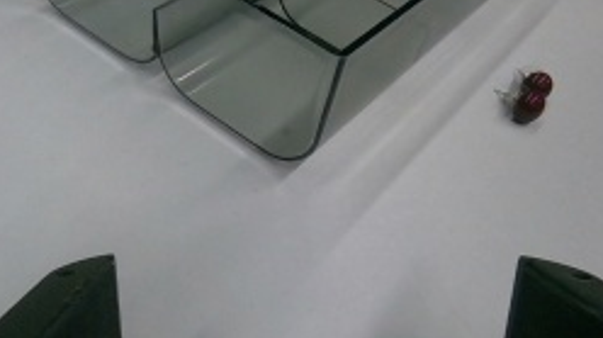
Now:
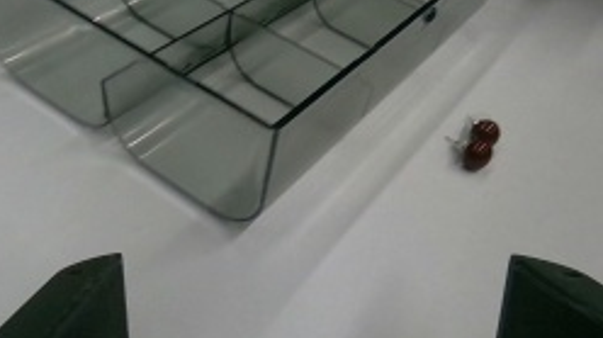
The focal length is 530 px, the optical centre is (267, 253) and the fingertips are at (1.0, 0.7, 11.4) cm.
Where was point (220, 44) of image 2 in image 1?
out of view
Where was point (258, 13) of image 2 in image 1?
out of view
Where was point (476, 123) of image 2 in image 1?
[527, 75]
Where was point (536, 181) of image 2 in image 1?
[586, 137]
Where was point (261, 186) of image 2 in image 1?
[318, 120]
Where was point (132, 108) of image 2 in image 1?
[184, 40]
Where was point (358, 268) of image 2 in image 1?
[408, 213]
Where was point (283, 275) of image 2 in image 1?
[333, 217]
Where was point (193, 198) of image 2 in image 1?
[241, 136]
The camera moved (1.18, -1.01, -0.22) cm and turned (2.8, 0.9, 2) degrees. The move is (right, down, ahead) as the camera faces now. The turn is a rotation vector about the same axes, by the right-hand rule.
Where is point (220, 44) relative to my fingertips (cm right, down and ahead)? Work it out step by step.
In image 1: out of view, so can't triangulate
Estimated depth ≈ 20.9 cm
Right of the camera = (x − centre x) × depth ÷ focal length = (220 − 267) × 20.9 ÷ 530 = -1.9 cm
Down from the camera = (y − centre y) × depth ÷ focal length = (44 − 253) × 20.9 ÷ 530 = -8.2 cm
Offset = (right, down, depth) − fingertips = (-1.9, -8.2, 20.9) − (1.0, 0.7, 11.4) = (-2.9, -8.9, 9.5) cm
Between the fingers? no
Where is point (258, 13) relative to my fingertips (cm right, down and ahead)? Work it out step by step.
In image 1: out of view, so can't triangulate
Estimated depth ≈ 21.8 cm
Right of the camera = (x − centre x) × depth ÷ focal length = (258 − 267) × 21.8 ÷ 530 = -0.4 cm
Down from the camera = (y − centre y) × depth ÷ focal length = (13 − 253) × 21.8 ÷ 530 = -9.9 cm
Offset = (right, down, depth) − fingertips = (-0.4, -9.9, 21.8) − (1.0, 0.7, 11.4) = (-1.4, -10.6, 10.4) cm
Between the fingers? no
